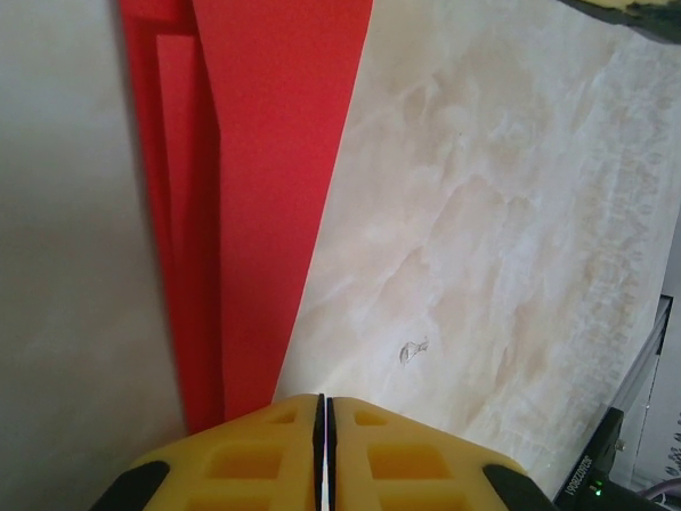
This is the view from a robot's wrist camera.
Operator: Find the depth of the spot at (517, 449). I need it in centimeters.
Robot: About 23.0 centimeters
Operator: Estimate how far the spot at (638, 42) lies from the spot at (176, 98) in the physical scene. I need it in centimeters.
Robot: About 25.2 centimeters
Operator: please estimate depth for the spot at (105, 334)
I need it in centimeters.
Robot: About 6.5 centimeters
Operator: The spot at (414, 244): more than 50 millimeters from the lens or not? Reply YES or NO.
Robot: YES
